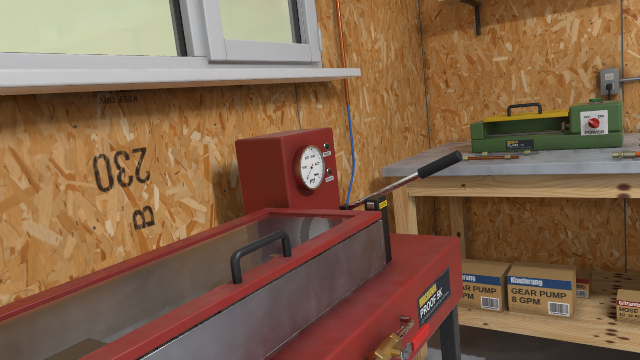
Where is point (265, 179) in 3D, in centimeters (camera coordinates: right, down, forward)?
(-13.7, -0.1, 122.8)

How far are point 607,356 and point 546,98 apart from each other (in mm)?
1189

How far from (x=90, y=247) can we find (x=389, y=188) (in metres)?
0.69

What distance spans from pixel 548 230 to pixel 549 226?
2.2 cm

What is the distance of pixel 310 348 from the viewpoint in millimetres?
747

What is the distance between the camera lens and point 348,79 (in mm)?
1999

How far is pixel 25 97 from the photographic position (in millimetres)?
954

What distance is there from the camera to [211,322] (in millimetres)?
630

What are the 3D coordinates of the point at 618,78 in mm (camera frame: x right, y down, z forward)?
(1329, -452, 2169)

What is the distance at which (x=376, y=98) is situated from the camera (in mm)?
2207

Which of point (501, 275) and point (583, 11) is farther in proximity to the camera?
point (583, 11)

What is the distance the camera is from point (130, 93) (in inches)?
45.25

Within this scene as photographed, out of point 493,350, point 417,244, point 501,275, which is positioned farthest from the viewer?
point 493,350

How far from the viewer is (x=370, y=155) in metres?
2.15

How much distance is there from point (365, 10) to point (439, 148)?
2.553ft

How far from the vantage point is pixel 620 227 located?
7.577ft

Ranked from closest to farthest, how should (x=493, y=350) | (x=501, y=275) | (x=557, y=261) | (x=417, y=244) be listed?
(x=417, y=244) < (x=501, y=275) < (x=493, y=350) < (x=557, y=261)

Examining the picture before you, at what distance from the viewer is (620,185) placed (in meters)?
1.60

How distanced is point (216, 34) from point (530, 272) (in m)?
1.56

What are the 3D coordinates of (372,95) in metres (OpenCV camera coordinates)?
(0.234, -0.377, 2.175)

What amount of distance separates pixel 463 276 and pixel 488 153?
21.52 inches

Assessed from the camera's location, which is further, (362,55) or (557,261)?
(557,261)

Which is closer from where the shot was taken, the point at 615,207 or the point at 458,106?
the point at 615,207
